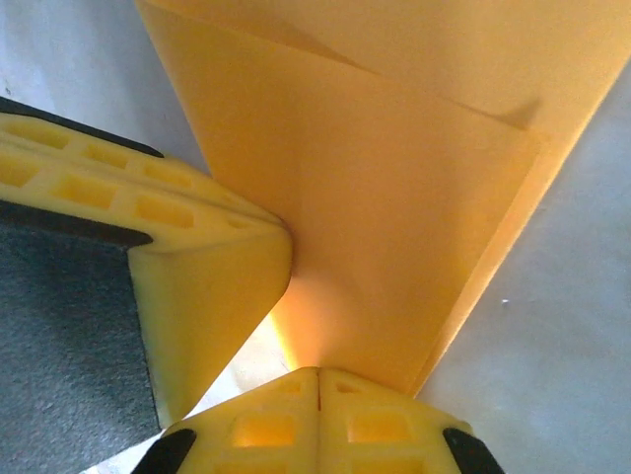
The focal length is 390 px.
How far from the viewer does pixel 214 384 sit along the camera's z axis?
12.3cm

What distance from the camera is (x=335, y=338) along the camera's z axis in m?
0.09

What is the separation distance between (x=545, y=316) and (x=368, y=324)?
0.03 meters

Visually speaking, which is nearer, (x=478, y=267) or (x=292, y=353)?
(x=478, y=267)

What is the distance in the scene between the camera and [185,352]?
0.06 metres

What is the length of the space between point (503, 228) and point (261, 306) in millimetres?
48

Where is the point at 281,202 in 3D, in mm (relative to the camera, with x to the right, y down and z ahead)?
(-8, -9, 87)

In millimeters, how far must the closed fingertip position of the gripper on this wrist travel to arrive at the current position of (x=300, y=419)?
27

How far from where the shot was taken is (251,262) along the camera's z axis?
0.07 meters

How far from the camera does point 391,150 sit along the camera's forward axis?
6.9 centimetres

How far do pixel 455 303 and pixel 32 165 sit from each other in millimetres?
75

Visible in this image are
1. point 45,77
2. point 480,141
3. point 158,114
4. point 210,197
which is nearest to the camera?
point 480,141

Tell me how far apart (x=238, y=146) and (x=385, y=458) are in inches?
2.73

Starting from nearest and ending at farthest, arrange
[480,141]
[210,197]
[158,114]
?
[480,141] < [210,197] < [158,114]

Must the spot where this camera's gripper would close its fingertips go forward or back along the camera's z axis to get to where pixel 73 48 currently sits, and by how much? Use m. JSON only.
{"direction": "forward", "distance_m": 0.027}

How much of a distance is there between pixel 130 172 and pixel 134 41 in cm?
4.8

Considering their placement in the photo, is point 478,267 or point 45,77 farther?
point 45,77

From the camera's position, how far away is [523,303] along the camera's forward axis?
0.06 metres

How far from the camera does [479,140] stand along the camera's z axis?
61 mm

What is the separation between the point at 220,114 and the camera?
0.297 feet

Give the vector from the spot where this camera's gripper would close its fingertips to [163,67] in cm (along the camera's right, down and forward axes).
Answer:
(-4.0, -8.0, 0.5)

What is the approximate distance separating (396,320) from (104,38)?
111mm

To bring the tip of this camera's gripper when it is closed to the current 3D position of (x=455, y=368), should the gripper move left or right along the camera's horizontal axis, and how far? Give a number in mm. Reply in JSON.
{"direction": "right", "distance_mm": 26}

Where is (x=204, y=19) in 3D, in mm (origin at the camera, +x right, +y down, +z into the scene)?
(-25, -50, 86)

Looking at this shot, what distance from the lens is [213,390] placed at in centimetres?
12.4

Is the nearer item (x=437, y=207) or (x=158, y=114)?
(x=437, y=207)

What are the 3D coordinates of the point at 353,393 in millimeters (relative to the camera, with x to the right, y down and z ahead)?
(8, 30, 77)
